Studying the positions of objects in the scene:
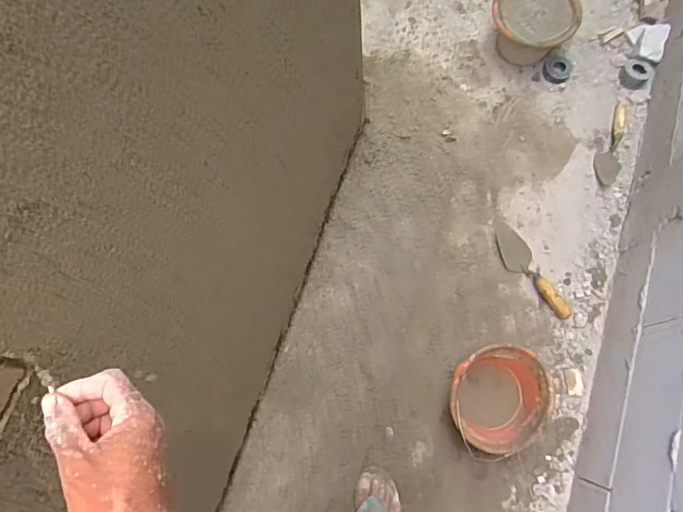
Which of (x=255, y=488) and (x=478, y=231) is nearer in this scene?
(x=255, y=488)

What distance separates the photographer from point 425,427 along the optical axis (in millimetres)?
1253

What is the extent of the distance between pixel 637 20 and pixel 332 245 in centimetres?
123.3

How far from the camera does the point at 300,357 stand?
128.1 cm

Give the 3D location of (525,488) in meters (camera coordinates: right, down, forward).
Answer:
(0.463, 0.584, 1.200)

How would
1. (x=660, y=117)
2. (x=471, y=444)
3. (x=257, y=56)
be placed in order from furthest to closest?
1. (x=660, y=117)
2. (x=471, y=444)
3. (x=257, y=56)

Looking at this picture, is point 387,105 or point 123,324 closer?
point 123,324

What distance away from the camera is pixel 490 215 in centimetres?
141.9

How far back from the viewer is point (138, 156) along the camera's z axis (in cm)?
43.2

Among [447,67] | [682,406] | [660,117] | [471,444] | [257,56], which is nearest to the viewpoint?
[257,56]

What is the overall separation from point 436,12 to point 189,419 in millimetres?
1500

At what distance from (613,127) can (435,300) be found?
2.517 ft

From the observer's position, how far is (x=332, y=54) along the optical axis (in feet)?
2.962

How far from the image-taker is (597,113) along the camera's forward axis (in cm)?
145.2

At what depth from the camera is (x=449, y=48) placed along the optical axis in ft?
5.264

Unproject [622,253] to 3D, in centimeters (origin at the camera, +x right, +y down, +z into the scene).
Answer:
(75.9, -0.5, 128.6)

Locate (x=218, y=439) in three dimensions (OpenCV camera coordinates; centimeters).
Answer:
(-28.0, 41.8, 108.8)

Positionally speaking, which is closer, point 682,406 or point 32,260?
point 32,260

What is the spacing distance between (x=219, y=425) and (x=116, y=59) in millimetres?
907

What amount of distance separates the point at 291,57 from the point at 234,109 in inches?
6.90

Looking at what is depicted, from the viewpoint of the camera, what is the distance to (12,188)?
12.34 inches

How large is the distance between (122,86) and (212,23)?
0.487 ft

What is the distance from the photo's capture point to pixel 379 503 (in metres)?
1.176
